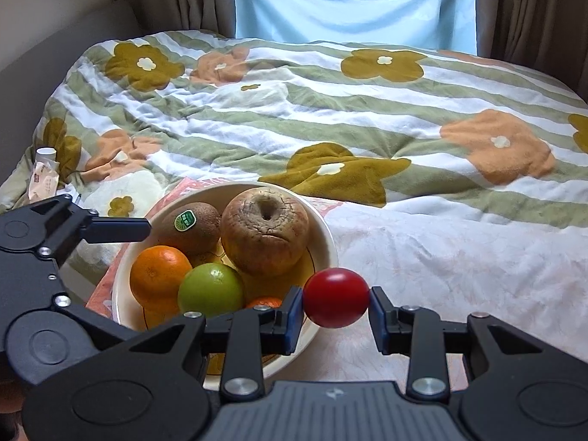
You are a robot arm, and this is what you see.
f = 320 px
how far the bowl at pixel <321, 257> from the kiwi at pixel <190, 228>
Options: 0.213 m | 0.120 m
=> 0.120 m
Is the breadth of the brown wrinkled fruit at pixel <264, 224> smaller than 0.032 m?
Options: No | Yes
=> No
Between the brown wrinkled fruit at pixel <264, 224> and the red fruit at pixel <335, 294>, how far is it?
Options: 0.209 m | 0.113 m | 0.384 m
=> 0.113 m
